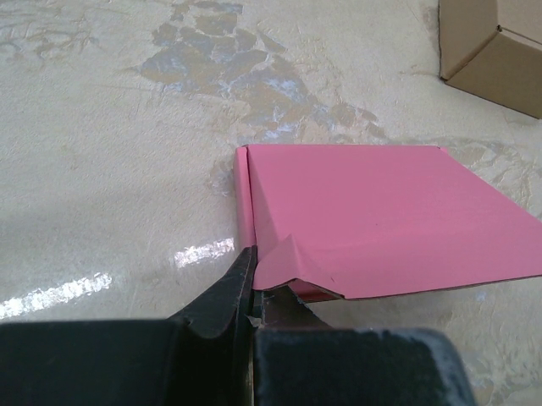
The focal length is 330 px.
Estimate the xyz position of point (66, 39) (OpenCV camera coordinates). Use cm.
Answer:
(-12.5, -9.9, 19.4)

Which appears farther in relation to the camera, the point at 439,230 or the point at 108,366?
the point at 439,230

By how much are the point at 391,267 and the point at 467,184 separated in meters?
0.084

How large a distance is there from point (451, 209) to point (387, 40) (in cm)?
17.5

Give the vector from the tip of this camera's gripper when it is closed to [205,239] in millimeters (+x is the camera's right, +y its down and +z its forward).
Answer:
(-30, -6, 28)

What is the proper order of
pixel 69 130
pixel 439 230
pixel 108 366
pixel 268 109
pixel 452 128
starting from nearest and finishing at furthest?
pixel 108 366
pixel 439 230
pixel 69 130
pixel 268 109
pixel 452 128

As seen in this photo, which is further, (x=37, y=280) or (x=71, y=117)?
(x=71, y=117)

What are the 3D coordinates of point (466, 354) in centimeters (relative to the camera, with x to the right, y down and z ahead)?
(11.0, 8.7, 19.0)

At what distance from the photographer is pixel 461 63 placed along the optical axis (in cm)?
23.5

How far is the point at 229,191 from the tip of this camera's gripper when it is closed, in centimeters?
5.4

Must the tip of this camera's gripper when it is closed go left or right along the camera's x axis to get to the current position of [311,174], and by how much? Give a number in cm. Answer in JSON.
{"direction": "right", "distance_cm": 2.4}

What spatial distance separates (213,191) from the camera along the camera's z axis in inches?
7.32

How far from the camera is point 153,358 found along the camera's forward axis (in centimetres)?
3.1

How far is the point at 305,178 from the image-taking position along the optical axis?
148mm

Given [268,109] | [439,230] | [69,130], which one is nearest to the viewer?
[439,230]

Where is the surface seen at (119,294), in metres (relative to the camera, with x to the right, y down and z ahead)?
(-0.076, 0.043, 0.159)

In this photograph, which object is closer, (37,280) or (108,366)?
(108,366)

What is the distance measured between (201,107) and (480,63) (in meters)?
0.195

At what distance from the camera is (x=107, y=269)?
161mm

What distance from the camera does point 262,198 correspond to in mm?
138

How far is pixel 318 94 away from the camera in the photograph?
223 millimetres

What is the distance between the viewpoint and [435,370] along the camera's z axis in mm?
31

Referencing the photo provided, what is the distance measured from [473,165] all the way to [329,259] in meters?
0.184

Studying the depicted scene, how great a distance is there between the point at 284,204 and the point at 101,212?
10.0cm

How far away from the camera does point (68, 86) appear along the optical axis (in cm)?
18.5

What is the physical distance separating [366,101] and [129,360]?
0.759ft

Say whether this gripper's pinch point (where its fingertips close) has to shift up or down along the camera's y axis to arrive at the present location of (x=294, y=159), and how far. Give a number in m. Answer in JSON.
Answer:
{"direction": "up", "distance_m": 0.047}
